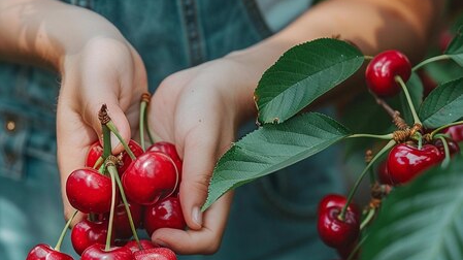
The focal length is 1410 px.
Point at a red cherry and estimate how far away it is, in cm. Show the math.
Location: (151, 179)
Edges: (127, 196), (173, 162)
Apparent span = √((173 - 127)² + (196 - 162)²) = 57 px
True span ≈ 2.8 cm
Distance from the camera = focal length × true span / apparent span = 1410 × 2.8 / 57 = 69.3 cm
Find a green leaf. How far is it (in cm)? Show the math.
Location: (272, 151)
Edges: (209, 183), (335, 121)
Apparent span = √((335 - 209)² + (183 - 121)²) = 140 px
True span ≈ 6.6 cm
Distance from the camera = focal length × true span / apparent span = 1410 × 6.6 / 140 = 66.5 cm
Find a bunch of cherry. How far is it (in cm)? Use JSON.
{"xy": [118, 223], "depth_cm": 71.7}
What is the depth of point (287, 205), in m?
0.952
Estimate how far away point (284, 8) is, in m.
0.932
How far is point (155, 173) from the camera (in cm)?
68.0
